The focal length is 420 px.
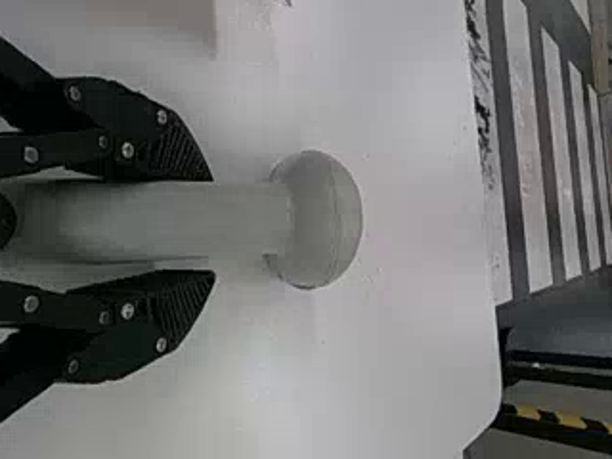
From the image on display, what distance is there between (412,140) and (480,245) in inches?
6.29

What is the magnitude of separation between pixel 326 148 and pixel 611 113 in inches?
267.13

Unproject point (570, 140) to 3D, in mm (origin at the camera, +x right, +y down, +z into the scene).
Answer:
(2594, -875, 3822)

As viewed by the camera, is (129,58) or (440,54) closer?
(129,58)

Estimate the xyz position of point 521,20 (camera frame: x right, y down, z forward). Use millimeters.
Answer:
(1670, -1632, 3057)

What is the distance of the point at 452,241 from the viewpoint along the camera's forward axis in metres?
0.40

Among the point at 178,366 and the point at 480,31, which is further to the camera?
the point at 480,31

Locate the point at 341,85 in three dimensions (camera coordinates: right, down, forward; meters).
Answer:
(0.027, -0.108, 0.307)

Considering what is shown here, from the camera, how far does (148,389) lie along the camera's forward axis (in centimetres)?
19.7

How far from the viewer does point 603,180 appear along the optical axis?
488.6 cm

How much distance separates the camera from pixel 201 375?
21.4 cm

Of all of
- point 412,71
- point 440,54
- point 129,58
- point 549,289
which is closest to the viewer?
point 129,58

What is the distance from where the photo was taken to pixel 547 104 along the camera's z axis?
338.0 centimetres

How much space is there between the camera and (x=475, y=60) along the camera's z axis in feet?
7.73

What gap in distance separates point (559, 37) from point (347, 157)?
474.8 centimetres

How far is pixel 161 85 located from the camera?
212mm

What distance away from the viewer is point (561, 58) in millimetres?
3854

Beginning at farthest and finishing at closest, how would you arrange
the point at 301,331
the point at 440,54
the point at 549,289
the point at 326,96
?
the point at 549,289, the point at 440,54, the point at 326,96, the point at 301,331

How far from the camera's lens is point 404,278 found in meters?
0.34

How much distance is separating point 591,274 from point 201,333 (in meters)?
4.84

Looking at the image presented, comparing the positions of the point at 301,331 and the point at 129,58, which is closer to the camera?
the point at 129,58

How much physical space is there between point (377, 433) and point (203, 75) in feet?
0.88

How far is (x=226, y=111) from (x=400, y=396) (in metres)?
0.25
